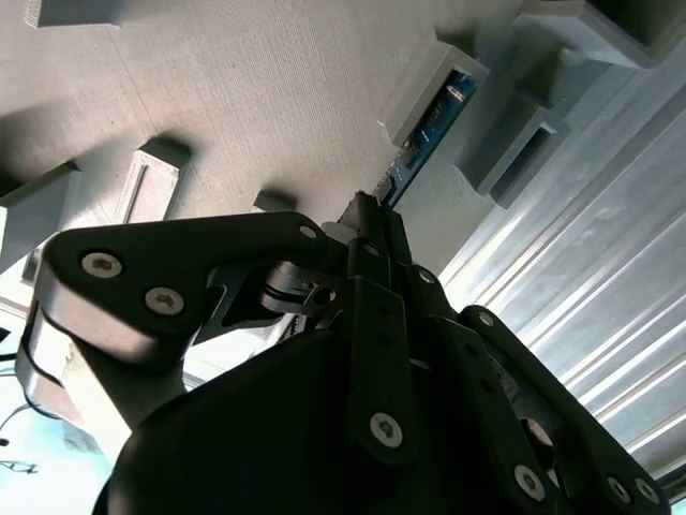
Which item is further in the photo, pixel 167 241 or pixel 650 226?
pixel 650 226

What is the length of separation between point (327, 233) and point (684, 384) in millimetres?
242

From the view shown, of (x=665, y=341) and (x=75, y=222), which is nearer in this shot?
(x=75, y=222)

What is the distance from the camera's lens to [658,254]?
0.198 metres

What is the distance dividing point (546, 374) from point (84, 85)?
18.2 cm

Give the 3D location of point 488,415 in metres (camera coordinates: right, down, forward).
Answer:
(0.027, 0.030, 0.077)

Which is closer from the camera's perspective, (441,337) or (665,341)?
(441,337)

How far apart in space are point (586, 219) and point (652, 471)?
21.4 centimetres

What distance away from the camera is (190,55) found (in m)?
0.151

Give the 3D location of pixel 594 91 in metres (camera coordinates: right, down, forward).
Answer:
(0.096, -0.062, 0.160)

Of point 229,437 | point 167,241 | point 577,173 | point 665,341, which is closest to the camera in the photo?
point 229,437

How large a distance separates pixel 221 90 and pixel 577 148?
0.143 m

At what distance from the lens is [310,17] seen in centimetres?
14.5

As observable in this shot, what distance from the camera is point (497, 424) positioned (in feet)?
0.252

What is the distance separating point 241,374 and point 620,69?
0.172 m

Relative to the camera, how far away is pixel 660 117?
0.166 metres

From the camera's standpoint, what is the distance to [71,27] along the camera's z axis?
0.146 m

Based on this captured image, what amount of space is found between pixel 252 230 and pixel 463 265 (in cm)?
12.5

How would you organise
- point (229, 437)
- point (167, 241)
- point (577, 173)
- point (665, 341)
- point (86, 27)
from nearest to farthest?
point (229, 437)
point (167, 241)
point (86, 27)
point (577, 173)
point (665, 341)

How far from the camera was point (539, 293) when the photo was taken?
210 millimetres

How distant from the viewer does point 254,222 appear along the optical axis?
11.1 centimetres

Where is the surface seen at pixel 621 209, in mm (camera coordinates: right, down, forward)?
(124, -20, 186)

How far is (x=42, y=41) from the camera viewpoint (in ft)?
0.487
